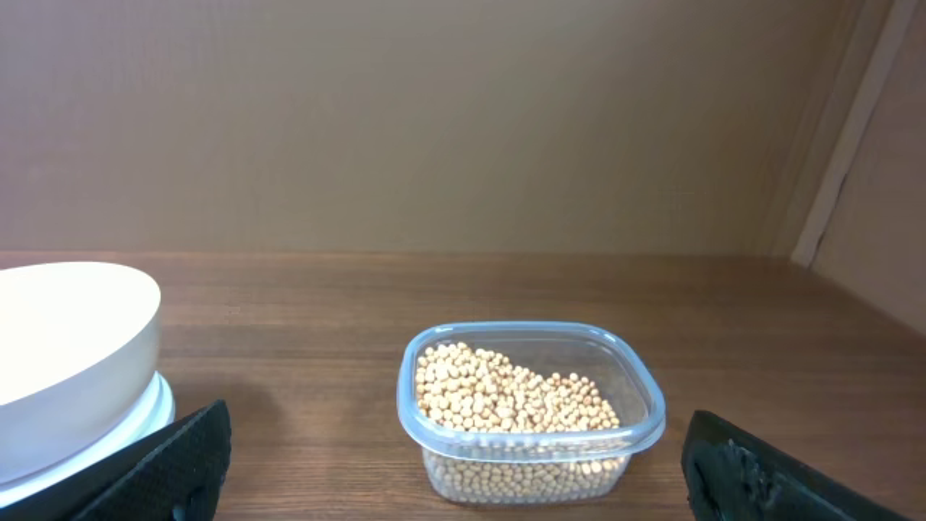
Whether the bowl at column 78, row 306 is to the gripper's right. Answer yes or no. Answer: No.
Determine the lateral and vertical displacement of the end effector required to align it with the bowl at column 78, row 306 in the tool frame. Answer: Left: 27.9 centimeters, then down: 10.0 centimeters.
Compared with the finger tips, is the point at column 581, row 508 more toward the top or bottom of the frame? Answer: Bottom.
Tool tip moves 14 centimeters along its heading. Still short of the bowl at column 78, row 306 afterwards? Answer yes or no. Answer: Yes.
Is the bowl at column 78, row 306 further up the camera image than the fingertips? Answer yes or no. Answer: Yes.
